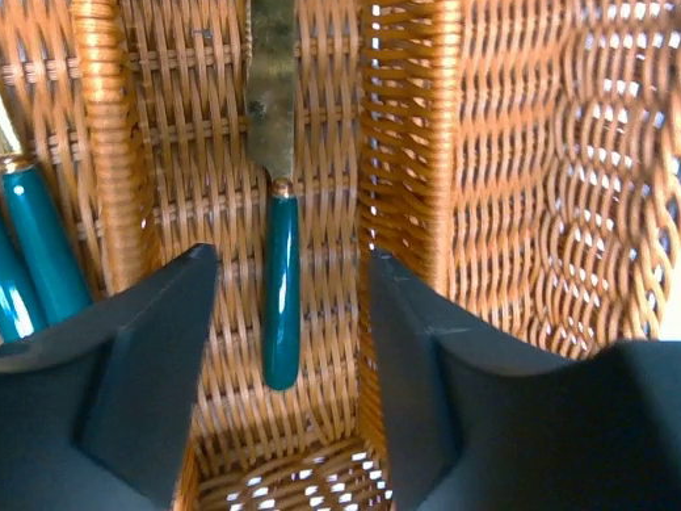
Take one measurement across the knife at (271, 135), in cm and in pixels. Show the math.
Real span ≈ 1.5 cm
Edges: (249, 135), (293, 135)
Apparent span = 293 − 249 = 44 px
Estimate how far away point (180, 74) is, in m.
0.16
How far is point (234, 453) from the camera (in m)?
0.22
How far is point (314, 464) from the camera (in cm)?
22.4
